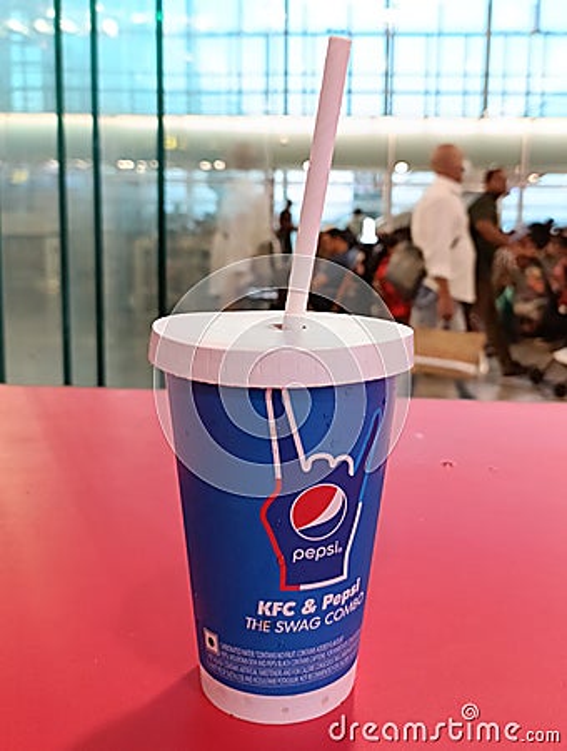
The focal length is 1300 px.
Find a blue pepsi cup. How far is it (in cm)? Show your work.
Location: (280, 494)
Endpoints: (277, 721), (280, 314)
Span in pixels = √((280 - 277)² + (721 - 314)²) = 407 px
True span ≈ 14.5 cm
Depth = focal length × true span / span in pixels = 1300 × 14.5 / 407 = 46.3 cm
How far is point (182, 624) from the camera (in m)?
0.494
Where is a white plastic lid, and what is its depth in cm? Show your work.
Location: (279, 347)
Endpoints: (152, 347), (412, 351)
Span in pixels = √((412 - 152)² + (351 - 347)²) = 260 px
True span ≈ 9.2 cm
Depth = focal length × true span / span in pixels = 1300 × 9.2 / 260 = 46.0 cm
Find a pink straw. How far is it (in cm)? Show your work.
Location: (317, 181)
Endpoints: (291, 327), (341, 37)
Span in pixels = √((341 - 291)² + (327 - 37)²) = 294 px
True span ≈ 10.5 cm
Depth = focal length × true span / span in pixels = 1300 × 10.5 / 294 = 46.4 cm
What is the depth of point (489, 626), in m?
0.494
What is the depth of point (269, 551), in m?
0.462
